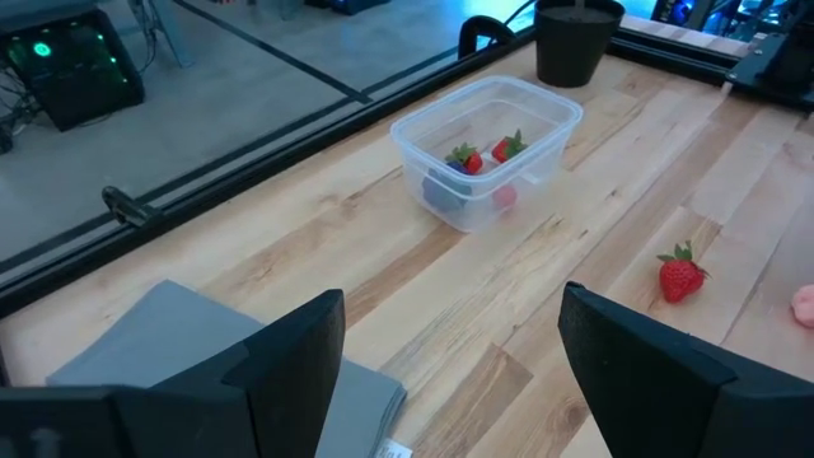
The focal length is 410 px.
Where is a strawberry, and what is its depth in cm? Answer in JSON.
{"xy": [682, 277], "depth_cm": 33.8}
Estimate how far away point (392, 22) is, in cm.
318.7
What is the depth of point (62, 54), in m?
2.056
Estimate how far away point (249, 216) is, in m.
0.436
